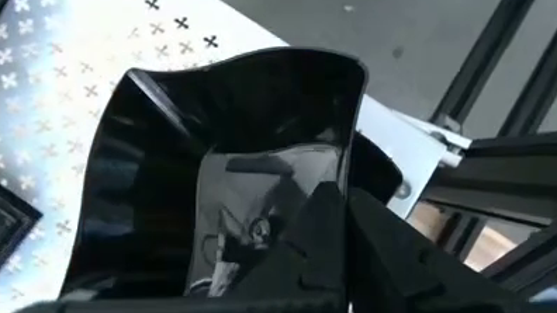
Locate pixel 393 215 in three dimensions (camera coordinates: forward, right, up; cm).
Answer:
(8.8, 2.2, -1.1)

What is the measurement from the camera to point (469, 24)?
122.1cm

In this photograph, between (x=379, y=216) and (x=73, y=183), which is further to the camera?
(x=73, y=183)

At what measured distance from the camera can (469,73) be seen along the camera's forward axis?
1.162 ft

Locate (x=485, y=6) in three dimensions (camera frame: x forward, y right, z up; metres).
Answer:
(1.225, 0.586, 0.424)

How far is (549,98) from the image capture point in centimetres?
35.1

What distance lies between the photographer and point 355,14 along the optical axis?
120.3cm

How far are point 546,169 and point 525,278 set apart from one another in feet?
0.142

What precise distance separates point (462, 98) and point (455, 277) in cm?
31.0

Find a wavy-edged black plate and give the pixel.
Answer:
(221, 156)

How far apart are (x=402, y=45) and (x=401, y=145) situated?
1.078 meters

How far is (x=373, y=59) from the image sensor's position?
120.7 cm

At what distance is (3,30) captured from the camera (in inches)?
8.14

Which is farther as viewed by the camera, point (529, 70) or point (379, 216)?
point (529, 70)

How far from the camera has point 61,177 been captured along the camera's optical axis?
206 mm

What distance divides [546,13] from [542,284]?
0.304 metres

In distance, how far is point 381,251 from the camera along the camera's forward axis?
0.242 ft

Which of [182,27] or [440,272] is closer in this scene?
[440,272]
